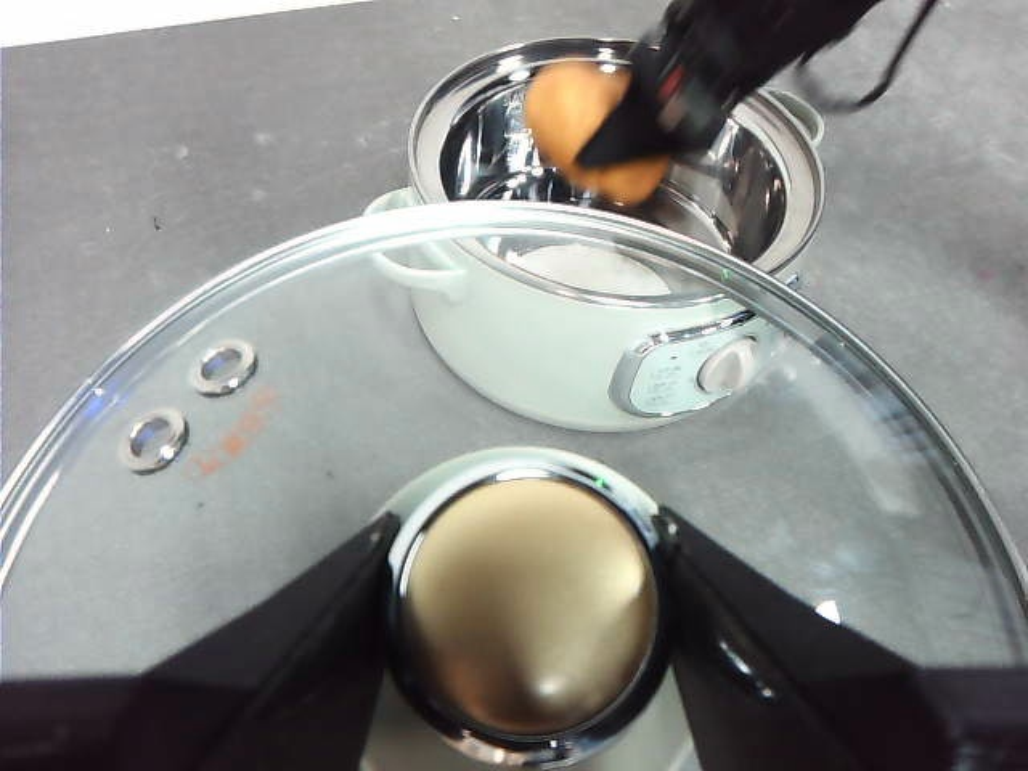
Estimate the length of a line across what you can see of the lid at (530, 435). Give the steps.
Real size ≈ 19.6 cm
Endpoints: (35, 442), (941, 430)
Size in the image = √((941 − 35)² + (442 − 430)²) = 906 px
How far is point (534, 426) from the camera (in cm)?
46.9
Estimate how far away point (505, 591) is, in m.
0.102
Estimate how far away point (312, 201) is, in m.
0.580
